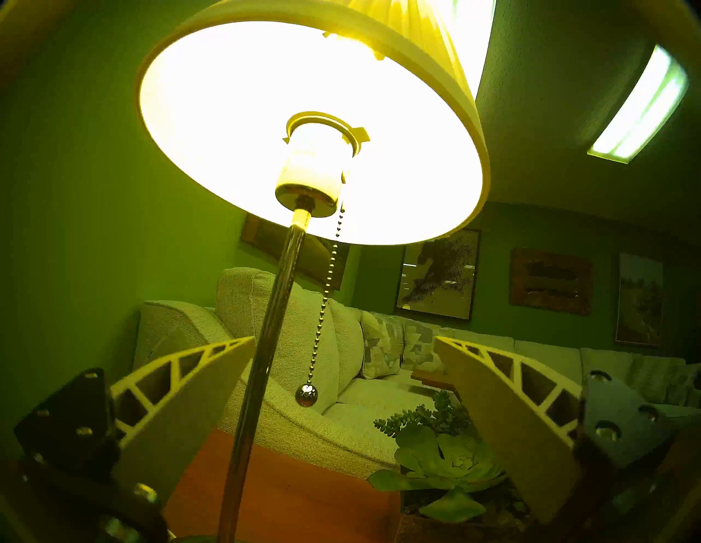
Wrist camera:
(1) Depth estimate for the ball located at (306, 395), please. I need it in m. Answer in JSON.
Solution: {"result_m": 0.155}
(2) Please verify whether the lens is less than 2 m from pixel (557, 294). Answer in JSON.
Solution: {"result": false}
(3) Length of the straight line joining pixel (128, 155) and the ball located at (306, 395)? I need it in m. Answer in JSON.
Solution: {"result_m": 0.694}
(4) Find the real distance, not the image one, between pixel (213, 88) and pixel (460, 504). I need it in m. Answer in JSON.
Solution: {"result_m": 0.375}
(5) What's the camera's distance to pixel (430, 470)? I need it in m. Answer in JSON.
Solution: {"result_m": 0.263}
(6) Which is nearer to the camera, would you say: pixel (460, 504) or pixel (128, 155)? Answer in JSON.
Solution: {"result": "pixel (460, 504)"}
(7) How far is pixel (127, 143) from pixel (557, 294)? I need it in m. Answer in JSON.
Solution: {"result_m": 3.261}
